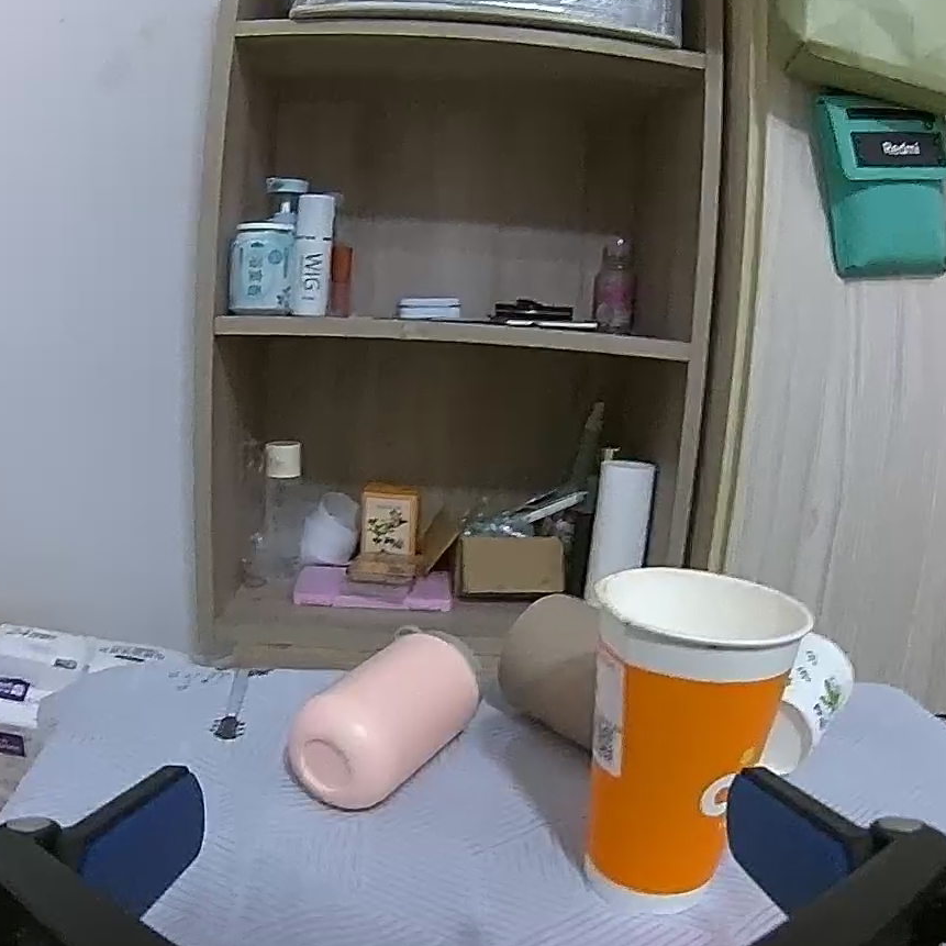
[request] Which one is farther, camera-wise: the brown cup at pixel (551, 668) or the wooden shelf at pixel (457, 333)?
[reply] The wooden shelf
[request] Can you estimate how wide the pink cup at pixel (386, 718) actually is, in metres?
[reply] 0.062 m
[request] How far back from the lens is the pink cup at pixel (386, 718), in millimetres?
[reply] 378 mm
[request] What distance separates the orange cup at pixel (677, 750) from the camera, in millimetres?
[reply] 291 mm
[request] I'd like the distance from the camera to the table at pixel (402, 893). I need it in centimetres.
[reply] 32.7 cm
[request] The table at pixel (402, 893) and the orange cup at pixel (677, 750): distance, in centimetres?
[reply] 13.0 cm
